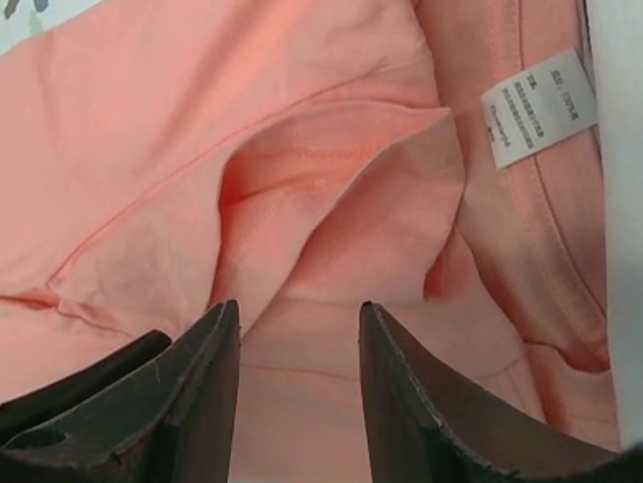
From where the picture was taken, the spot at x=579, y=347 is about 22 centimetres away.
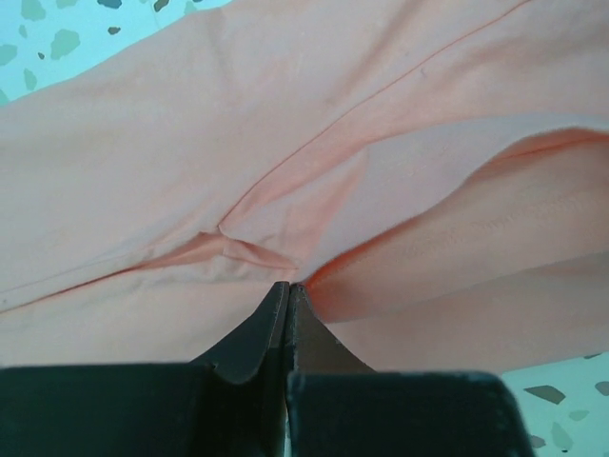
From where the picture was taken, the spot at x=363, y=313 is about 18 centimetres away.
